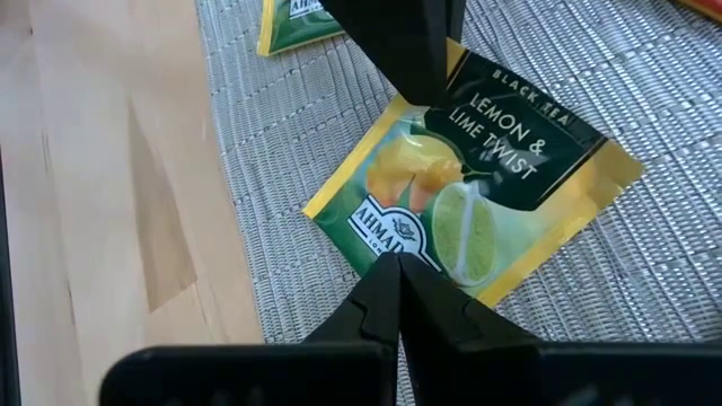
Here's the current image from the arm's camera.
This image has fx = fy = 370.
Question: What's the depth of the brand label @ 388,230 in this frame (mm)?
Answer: 107 millimeters

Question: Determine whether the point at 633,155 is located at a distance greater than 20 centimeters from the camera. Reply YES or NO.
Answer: NO

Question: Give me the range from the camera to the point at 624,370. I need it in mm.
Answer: 35 millimeters

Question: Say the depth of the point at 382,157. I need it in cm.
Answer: 11.1 centimeters

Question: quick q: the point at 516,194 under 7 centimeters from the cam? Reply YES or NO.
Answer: NO

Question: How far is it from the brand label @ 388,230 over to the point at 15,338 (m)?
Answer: 0.198 meters

